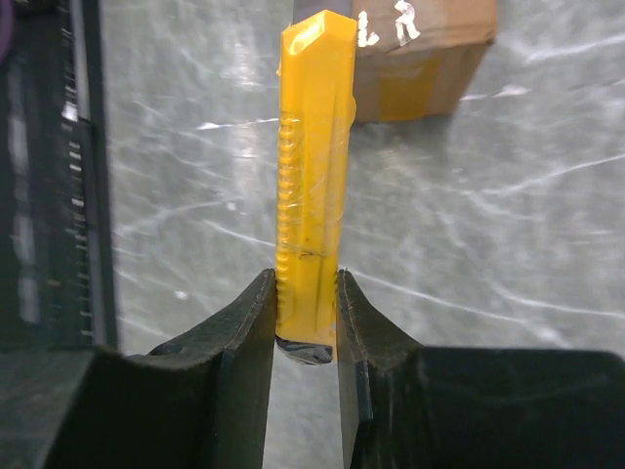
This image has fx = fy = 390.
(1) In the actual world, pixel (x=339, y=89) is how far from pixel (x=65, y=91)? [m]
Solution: 0.431
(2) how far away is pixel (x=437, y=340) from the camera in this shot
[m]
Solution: 0.370
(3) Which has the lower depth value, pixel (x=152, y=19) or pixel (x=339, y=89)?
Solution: pixel (x=339, y=89)
